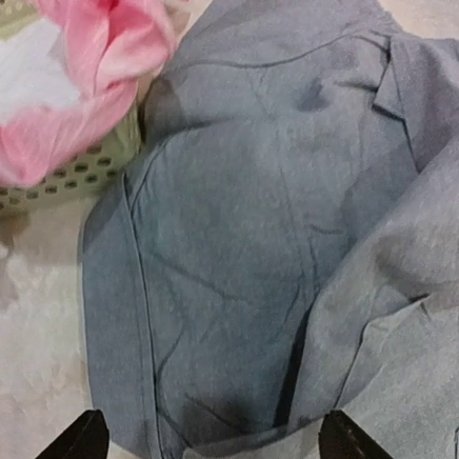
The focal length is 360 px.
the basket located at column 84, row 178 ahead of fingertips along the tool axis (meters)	0.146
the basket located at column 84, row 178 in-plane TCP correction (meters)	left 0.080; up 0.037
